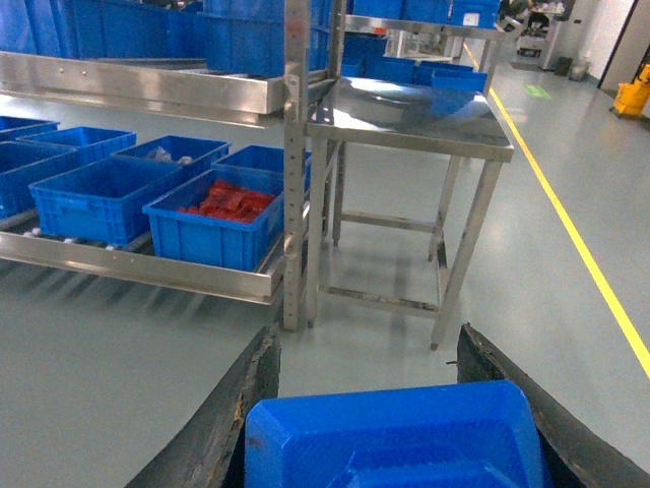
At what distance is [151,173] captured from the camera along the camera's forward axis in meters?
1.618

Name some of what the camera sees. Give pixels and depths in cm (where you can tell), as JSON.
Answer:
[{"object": "bottom shelf", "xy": [141, 265], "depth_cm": 126.3}, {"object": "bench", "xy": [406, 107], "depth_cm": 130.9}, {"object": "perforated steel post", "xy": [294, 162], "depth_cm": 111.9}, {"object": "red-packet crate", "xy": [217, 219]}]

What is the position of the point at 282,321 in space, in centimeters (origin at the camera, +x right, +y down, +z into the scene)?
(-19.4, 25.7, 156.8)

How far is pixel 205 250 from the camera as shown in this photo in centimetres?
122.6

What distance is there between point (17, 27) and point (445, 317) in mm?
1432

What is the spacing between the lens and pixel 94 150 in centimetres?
178.2

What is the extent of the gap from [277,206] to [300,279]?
258 millimetres

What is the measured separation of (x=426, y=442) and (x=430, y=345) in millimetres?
1537

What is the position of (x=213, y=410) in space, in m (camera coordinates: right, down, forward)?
(-0.020, 0.026, 0.068)

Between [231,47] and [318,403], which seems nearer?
[318,403]

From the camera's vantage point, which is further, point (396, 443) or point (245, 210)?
point (245, 210)

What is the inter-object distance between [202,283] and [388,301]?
2.019ft

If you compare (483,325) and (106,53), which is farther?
(483,325)

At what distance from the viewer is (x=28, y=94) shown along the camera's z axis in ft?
3.255

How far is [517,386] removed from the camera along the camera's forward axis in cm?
7.1

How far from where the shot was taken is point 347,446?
2.39 inches

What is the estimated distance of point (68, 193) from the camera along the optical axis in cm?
125.0

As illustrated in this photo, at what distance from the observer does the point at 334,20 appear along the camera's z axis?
1470mm
